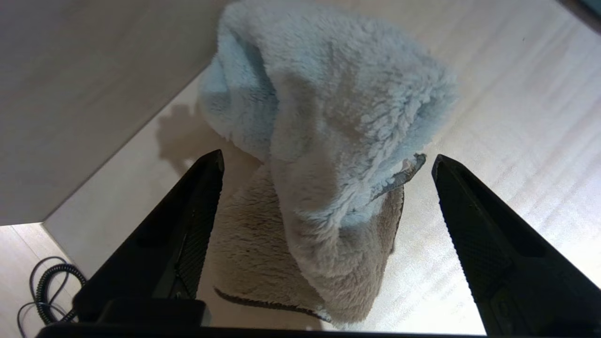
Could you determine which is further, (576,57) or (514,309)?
(576,57)

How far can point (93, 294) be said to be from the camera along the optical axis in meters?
0.064

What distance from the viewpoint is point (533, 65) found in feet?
0.569

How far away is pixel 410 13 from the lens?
178 mm

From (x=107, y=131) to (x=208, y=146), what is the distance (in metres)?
0.054

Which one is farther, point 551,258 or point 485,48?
point 485,48

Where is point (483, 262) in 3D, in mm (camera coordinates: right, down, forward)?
(52, 25, 86)

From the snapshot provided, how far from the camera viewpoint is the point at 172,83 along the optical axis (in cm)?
17.4

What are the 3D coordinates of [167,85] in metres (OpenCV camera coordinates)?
(-0.075, -0.050, 0.172)

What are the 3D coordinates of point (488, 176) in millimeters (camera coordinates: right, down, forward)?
(105, 2, 170)

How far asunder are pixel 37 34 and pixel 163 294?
0.334 ft

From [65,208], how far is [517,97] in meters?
0.268

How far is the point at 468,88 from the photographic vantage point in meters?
0.174

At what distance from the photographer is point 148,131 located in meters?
0.176

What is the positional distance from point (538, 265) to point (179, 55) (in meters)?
0.173

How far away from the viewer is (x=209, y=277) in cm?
17.2

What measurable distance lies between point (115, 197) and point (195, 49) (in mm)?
96

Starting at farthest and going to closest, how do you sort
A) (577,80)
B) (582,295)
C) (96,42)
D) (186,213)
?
(577,80)
(96,42)
(186,213)
(582,295)

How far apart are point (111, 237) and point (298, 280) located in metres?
0.109

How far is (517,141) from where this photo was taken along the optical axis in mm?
171

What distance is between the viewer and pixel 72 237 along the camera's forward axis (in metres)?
0.174

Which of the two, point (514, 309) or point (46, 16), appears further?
point (46, 16)

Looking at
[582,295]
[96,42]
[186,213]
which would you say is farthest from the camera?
[96,42]
